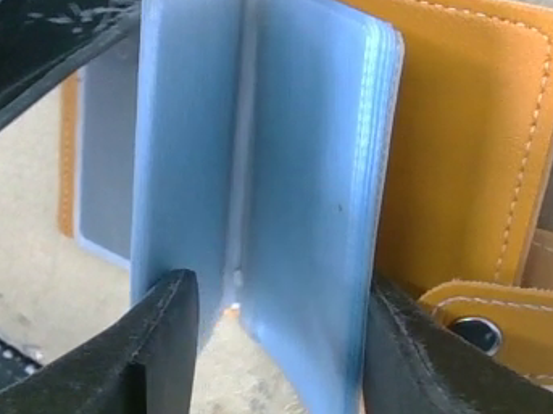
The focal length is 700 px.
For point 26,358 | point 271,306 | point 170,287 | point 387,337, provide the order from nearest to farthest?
point 387,337 < point 170,287 < point 271,306 < point 26,358

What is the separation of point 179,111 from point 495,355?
0.243ft

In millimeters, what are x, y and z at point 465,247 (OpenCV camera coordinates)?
(37, 8, 137)

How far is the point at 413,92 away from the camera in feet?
0.452

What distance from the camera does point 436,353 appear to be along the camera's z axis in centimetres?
9.7

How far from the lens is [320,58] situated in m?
0.128

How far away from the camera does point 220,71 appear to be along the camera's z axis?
0.477 ft

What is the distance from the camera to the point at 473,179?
13.3 centimetres

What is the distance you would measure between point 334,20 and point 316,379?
7.3 cm

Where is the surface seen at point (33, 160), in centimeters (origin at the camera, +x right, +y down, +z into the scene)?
(-9.1, -1.7, 26.2)

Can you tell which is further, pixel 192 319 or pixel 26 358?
pixel 26 358

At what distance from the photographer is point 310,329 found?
0.144m

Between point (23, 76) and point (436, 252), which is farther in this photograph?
point (23, 76)

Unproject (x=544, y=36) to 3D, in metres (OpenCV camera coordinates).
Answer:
(0.047, -0.030, 0.121)

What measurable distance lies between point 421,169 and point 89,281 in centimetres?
15.8

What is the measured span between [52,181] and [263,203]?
0.128 meters

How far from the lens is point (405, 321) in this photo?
0.111 meters

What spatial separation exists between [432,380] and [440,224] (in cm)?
5.7

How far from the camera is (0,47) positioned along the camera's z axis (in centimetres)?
16.0

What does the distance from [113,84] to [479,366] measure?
139 mm

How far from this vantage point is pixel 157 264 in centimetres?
14.2

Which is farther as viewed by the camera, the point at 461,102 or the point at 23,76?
the point at 23,76

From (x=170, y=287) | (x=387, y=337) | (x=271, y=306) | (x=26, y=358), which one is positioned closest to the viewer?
(x=387, y=337)
